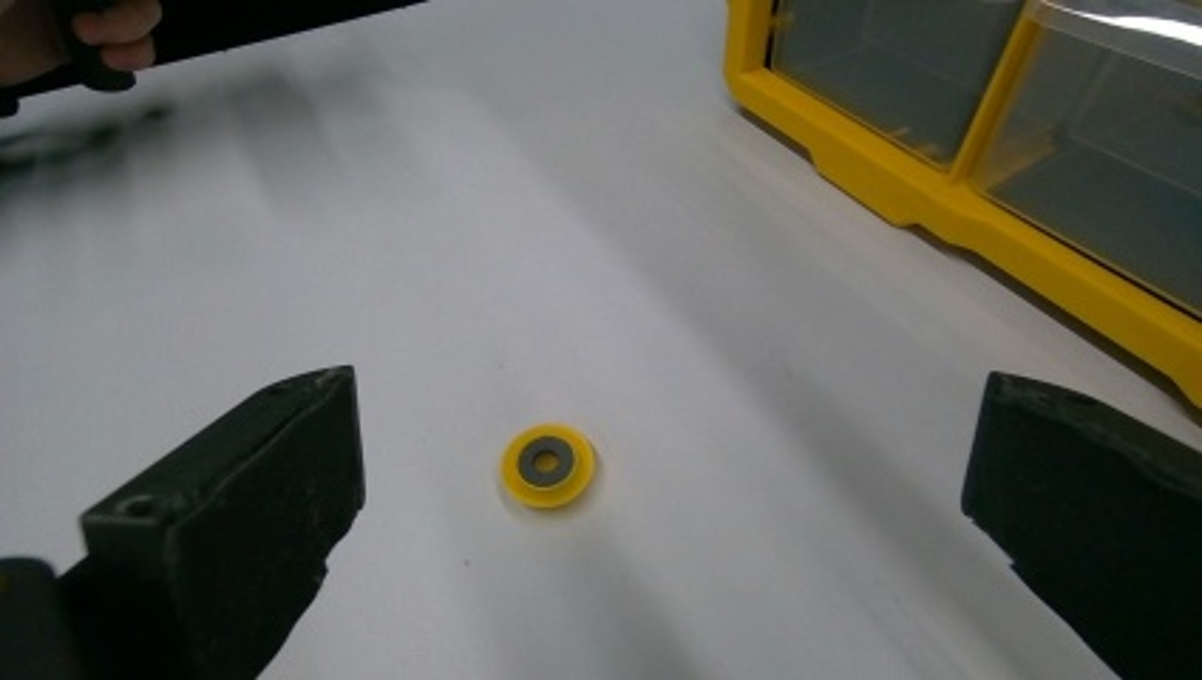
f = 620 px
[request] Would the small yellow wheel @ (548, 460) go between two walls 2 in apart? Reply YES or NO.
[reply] YES
